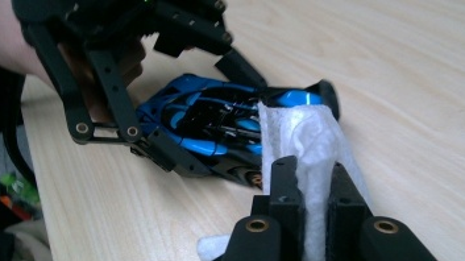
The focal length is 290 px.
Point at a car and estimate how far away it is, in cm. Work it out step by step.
Position in the image: (203, 111)
Edge pixels: (233, 181), (238, 85)
Apparent size = √((238 - 233)² + (181 - 85)²) = 96 px
Actual size ≈ 6.3 cm
Depth = focal length · actual size / apparent size = 290 · 6.3 / 96 = 19.0 cm
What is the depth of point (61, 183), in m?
0.202
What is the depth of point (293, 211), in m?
0.075
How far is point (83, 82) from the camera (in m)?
0.154
